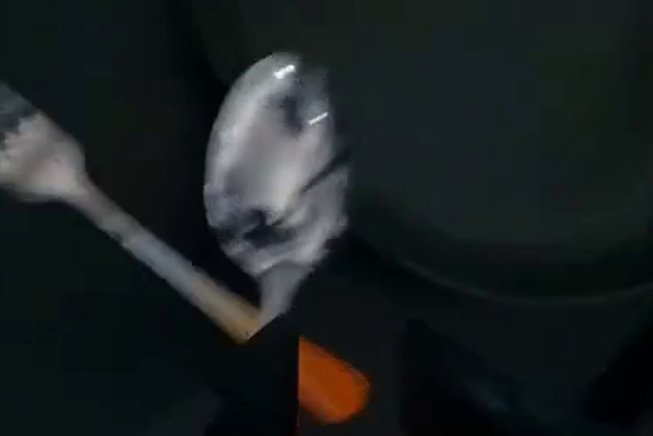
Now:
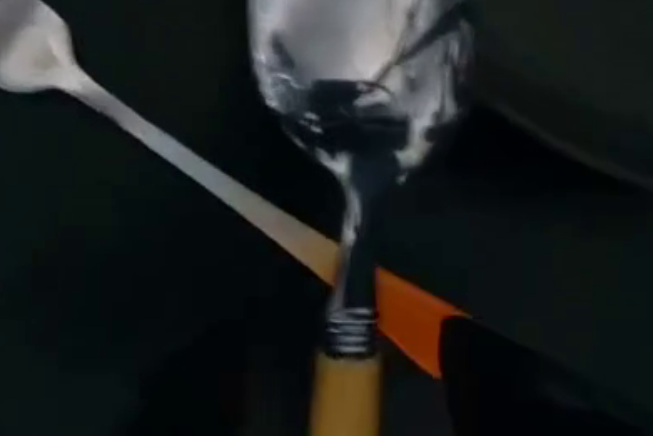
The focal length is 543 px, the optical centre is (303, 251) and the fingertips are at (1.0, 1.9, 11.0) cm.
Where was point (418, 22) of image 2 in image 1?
[317, 162]
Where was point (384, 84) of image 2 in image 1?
[295, 206]
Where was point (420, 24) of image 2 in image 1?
[318, 163]
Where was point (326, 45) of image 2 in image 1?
[259, 180]
